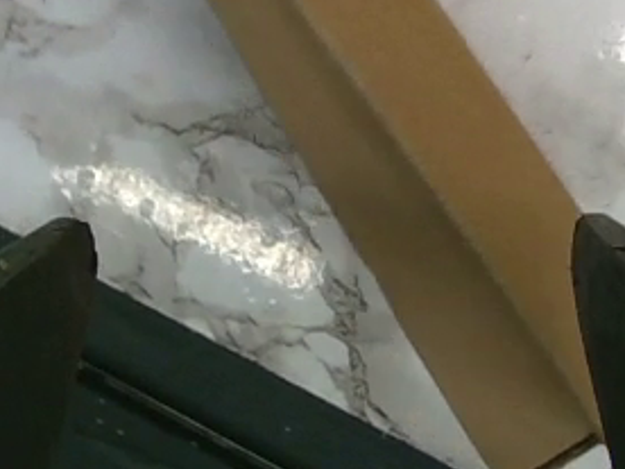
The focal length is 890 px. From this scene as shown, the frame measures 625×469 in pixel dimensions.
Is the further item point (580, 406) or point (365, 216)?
point (365, 216)

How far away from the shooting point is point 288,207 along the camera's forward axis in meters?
0.321

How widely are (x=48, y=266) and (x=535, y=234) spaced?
9.0 centimetres

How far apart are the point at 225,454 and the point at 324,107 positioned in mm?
187

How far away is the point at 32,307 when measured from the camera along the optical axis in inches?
5.04

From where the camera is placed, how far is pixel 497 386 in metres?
0.183

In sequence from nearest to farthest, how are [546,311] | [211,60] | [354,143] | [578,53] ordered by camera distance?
[546,311] < [354,143] < [578,53] < [211,60]

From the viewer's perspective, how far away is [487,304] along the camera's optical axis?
0.182m

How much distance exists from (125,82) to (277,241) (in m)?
0.081

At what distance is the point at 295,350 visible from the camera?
0.327m

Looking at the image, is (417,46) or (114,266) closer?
(417,46)

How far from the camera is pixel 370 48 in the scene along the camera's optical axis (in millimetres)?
174

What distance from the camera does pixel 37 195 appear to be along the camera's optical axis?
13.44 inches

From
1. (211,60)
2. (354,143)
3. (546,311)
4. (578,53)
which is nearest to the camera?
(546,311)

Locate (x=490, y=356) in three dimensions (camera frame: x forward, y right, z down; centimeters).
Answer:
(18.3, 3.6, 2.5)

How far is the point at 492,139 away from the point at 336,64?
3.7cm

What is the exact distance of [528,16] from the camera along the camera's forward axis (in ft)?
0.967

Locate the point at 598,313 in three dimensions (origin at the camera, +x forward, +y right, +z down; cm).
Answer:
(13.2, 4.3, 1.2)

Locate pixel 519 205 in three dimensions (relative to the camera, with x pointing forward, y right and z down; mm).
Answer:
(172, 40, -6)

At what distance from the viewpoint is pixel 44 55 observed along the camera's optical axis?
1.096 ft

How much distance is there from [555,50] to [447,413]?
131mm

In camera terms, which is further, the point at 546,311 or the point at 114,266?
the point at 114,266

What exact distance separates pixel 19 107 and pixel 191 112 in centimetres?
6.8
